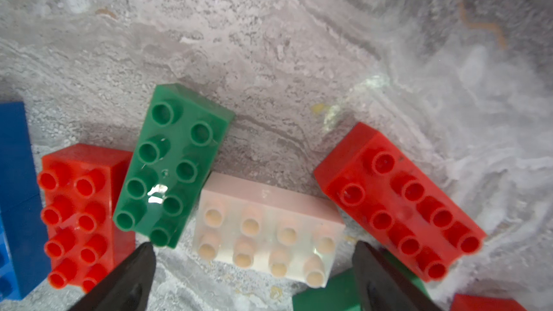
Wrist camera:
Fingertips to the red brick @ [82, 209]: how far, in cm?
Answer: Roughly 8.0 cm.
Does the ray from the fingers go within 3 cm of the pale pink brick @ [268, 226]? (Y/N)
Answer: Y.
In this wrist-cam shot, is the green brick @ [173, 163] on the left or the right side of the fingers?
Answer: Left.
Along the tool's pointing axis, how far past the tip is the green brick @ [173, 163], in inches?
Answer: Roughly 0.5 in.
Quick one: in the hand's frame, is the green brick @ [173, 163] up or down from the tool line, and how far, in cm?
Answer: Up: 3.6 cm.
